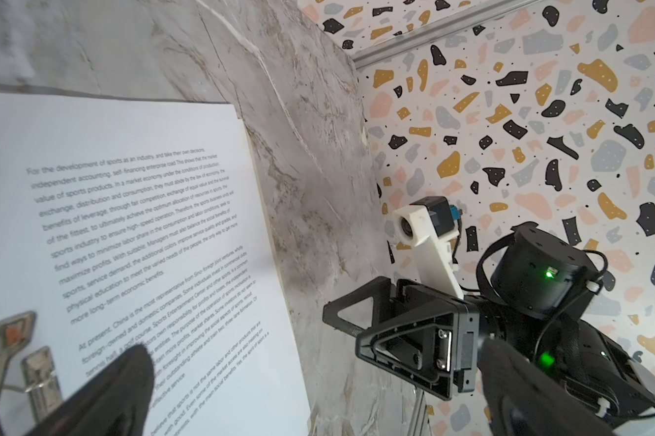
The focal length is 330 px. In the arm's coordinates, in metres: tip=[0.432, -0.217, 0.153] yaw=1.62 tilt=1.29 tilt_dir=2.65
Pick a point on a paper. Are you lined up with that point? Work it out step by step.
Paper: pixel (95, 202)
Where the gripper would land if it went straight down: (47, 371)
Gap right in the image ≈ -0.004 m
Gap up in the image ≈ 0.078 m
Image right, in the arm's axes = (cos(yaw), sin(yaw)) = (cos(1.62), sin(1.62)) = (-0.049, 0.999)
Image up, in the arm's axes = (-sin(yaw), cos(yaw)) = (-0.999, -0.049)
Move = gap right * image right + gap up * image up = -0.004 * (-0.049, 0.999) + 0.078 * (-0.999, -0.049) = (-0.078, -0.008) m
Goal = tip + move = (0.432, -0.217) + (-0.078, -0.008) = (0.354, -0.225) m
Length of the move = sqrt((-0.078)^2 + (-0.008)^2) = 0.078 m
Lined up (within 0.02 m)? 0.078 >= 0.02, so no
